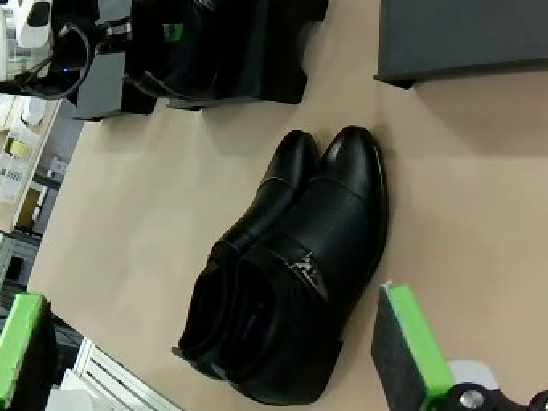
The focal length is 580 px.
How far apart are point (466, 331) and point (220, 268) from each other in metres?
0.238

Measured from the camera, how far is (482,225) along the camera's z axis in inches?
18.15

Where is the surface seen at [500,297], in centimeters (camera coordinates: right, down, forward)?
(17.7, 7.4, 42.9)

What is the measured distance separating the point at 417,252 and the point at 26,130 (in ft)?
6.012

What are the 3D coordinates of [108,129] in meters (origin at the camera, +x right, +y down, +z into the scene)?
(-0.323, -0.148, 1.104)

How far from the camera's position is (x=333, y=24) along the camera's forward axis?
27.21 inches

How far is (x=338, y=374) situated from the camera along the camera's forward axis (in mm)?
520

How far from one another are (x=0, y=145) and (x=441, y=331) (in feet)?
7.027

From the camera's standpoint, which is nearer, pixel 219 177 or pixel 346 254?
pixel 346 254

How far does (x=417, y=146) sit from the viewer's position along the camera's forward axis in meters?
0.538

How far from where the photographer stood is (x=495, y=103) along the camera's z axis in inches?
19.07

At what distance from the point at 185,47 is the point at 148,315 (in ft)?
1.202

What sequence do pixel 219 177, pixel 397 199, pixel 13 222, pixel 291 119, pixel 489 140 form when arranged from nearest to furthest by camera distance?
pixel 489 140 < pixel 397 199 < pixel 291 119 < pixel 219 177 < pixel 13 222

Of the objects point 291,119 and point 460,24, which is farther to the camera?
point 291,119

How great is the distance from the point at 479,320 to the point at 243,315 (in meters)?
0.204

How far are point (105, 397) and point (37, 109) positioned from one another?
1.340 meters

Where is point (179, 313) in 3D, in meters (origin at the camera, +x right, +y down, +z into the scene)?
(-0.119, 0.140, 0.733)

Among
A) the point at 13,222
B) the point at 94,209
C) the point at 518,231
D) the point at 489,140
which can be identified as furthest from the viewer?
the point at 13,222

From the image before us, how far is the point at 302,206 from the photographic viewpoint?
1.768ft

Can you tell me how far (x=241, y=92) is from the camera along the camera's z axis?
675 millimetres

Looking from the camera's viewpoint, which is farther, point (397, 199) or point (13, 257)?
point (13, 257)

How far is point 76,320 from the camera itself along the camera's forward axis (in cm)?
93.9

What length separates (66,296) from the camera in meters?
1.003
